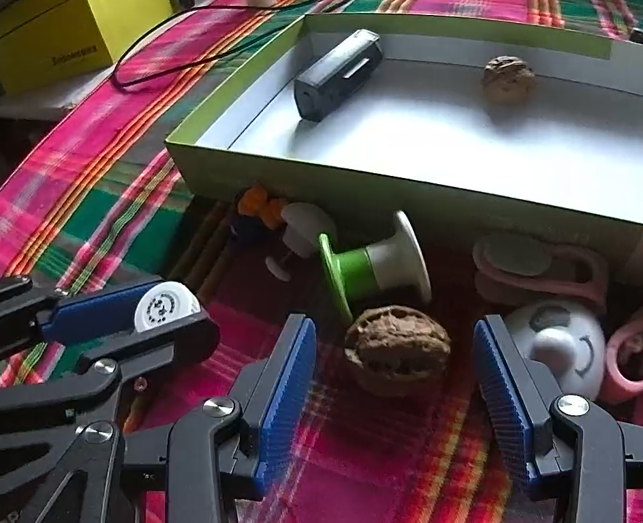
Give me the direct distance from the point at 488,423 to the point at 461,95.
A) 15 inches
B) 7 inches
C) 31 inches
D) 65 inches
B) 7 inches
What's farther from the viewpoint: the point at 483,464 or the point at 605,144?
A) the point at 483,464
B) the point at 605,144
B) the point at 605,144
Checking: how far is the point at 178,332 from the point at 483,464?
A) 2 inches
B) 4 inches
B) 4 inches
